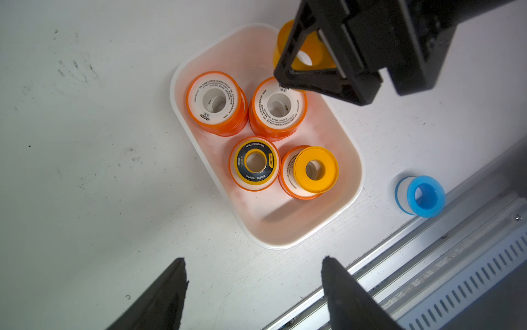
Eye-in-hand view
Q: gripper needs to back off from the orange spool at pixel <216, 100> — up or down in the frame?
A: Down
Q: Please indicate whether the yellow spool at pixel <315, 159> is to the right or left of the gripper jaws in the image.
A: Right
Q: With respect to the yellow spool at pixel <315, 159>, is the orange spool at pixel <216, 100> on the right or the left as seen in the photo?
A: Left
Q: The orange spool at pixel <216, 100> remains still. In the picture, must the yellow spool at pixel <315, 159> travel down or up to get to it?
A: Up
